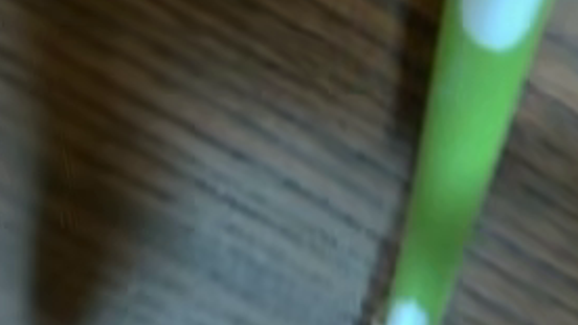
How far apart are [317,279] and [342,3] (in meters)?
0.036

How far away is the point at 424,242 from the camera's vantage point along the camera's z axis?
74mm

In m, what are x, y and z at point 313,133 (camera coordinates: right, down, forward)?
(0.003, -0.003, 0.080)

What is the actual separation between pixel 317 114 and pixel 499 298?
34 millimetres

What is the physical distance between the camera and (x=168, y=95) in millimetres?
80

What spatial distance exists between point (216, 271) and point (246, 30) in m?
0.033

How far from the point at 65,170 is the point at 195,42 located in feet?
0.081

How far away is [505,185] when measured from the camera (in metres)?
0.079

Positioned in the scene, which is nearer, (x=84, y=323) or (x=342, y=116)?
(x=342, y=116)

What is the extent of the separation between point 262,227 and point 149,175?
0.015m

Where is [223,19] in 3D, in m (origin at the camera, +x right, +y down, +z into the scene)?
(-0.007, -0.015, 0.075)

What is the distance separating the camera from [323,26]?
7.4cm

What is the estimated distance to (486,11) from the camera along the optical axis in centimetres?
6.4

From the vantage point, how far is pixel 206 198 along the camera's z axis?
0.282 ft

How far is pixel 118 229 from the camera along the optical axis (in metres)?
0.090

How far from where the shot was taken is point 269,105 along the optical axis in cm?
7.9

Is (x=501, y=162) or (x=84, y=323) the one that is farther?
(x=84, y=323)

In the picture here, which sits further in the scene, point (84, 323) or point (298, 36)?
point (84, 323)

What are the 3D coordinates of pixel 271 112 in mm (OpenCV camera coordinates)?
(-2, -6, 79)

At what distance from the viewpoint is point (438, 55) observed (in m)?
0.068
